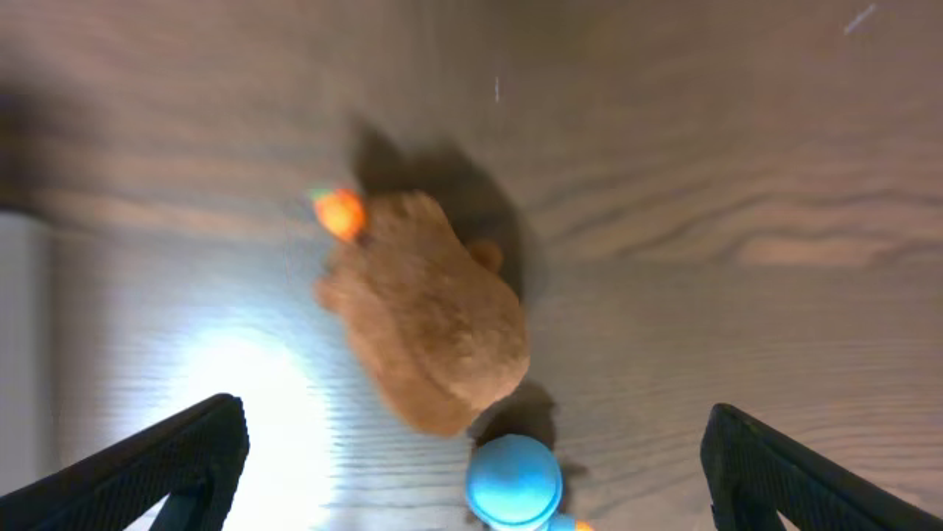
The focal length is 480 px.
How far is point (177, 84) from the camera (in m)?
0.236
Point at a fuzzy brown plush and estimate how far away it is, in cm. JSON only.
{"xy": [423, 303], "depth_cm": 19.7}
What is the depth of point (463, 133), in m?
0.259
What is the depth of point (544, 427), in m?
0.301
